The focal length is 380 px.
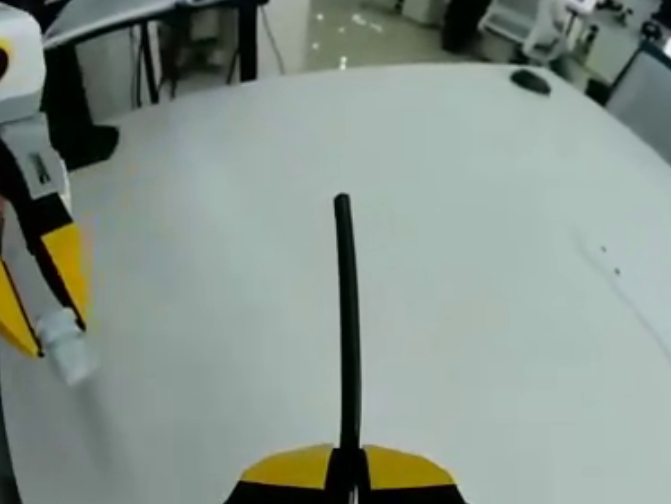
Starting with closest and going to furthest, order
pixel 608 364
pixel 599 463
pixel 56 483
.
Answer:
pixel 56 483
pixel 599 463
pixel 608 364

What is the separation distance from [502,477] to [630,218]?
448 millimetres

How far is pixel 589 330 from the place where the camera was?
0.301m

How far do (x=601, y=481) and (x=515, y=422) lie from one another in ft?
0.331

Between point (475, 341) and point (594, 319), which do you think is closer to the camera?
point (475, 341)

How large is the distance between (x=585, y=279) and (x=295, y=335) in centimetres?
30.7

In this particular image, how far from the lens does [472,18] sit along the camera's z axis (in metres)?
2.638

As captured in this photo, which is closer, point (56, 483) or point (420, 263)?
point (56, 483)

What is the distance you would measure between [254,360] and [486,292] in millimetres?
204

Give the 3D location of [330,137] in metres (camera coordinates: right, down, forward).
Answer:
(-0.006, -0.137, 0.441)

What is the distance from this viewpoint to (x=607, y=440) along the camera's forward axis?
228 millimetres

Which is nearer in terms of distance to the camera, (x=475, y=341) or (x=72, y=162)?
(x=475, y=341)

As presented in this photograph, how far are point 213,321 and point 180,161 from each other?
0.208 m

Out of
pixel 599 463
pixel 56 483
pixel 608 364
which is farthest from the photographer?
pixel 608 364

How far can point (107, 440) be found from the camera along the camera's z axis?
7.67 inches

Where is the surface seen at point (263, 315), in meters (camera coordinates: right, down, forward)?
(-0.053, 0.047, 0.276)

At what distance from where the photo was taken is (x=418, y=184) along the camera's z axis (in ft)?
1.321

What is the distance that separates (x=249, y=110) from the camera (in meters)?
0.468

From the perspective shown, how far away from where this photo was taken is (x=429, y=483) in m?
0.075

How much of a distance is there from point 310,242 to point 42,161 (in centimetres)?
22.4

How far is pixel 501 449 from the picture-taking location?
0.734 feet

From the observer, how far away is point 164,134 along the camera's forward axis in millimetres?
418

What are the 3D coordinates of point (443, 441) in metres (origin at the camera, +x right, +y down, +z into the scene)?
(0.073, 0.127, 0.226)
